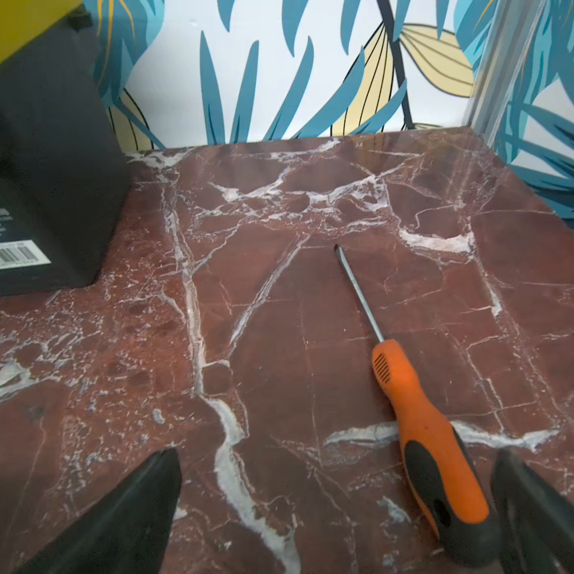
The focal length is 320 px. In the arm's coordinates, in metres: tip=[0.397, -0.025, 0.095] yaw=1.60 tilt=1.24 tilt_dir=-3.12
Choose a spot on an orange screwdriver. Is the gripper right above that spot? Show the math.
Orange screwdriver: at (450, 499)
Going straight down, the gripper lands at: (326, 525)
Offset right in the picture ≈ 0.051 m
Offset up in the picture ≈ 0.005 m
Picture right, in the arm's axes = (cos(yaw), sin(yaw)) = (cos(1.60), sin(1.60)) = (-0.029, 1.000)
Picture up, in the arm's axes = (-sin(yaw), cos(yaw)) = (-1.000, -0.029)
Move = offset right × picture right + offset up × picture up = 0.051 × (-0.029, 1.000) + 0.005 × (-1.000, -0.029) = (-0.006, 0.051) m
New position = tip + move = (0.397, -0.025) + (-0.006, 0.051) = (0.391, 0.026) m
Distance to move = √((-0.006)² + 0.051²) = 0.051 m
Lined up (within 0.02 m)? 0.051 ≥ 0.02, so no
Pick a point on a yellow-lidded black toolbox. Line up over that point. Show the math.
Yellow-lidded black toolbox: at (4, 180)
Going straight down, the gripper lands at: (326, 525)
Offset right in the picture ≈ -0.172 m
Offset up in the picture ≈ 0.120 m
Picture right, in the arm's axes = (cos(yaw), sin(yaw)) = (cos(1.60), sin(1.60)) = (-0.029, 1.000)
Picture up, in the arm's axes = (-sin(yaw), cos(yaw)) = (-1.000, -0.029)
Move = offset right × picture right + offset up × picture up = -0.172 × (-0.029, 1.000) + 0.120 × (-1.000, -0.029) = (-0.115, -0.175) m
New position = tip + move = (0.397, -0.025) + (-0.115, -0.175) = (0.282, -0.200) m
Distance to move = √((-0.115)² + (-0.175)²) = 0.209 m
Lined up to begin with (within 0.02 m)? 0.209 ≥ 0.02, so no
